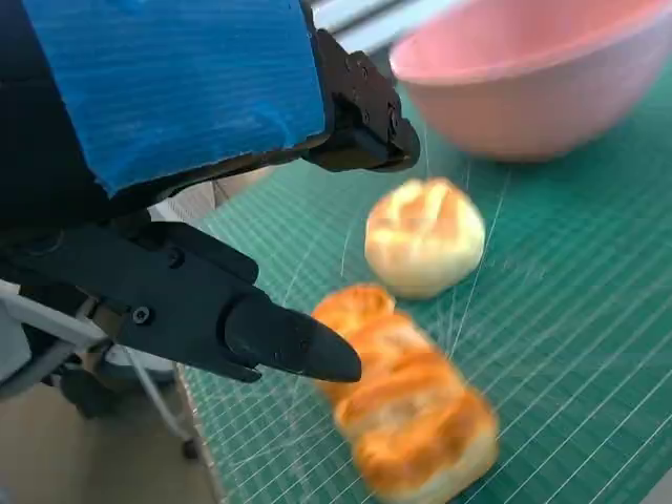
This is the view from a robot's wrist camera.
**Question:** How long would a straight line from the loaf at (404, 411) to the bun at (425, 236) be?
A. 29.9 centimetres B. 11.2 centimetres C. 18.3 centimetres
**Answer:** B. 11.2 centimetres

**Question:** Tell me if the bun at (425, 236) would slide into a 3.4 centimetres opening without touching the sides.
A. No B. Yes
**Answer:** A. No

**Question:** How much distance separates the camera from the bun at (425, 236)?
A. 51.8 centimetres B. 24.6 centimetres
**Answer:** B. 24.6 centimetres

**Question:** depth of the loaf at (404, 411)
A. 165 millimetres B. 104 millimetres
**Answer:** A. 165 millimetres

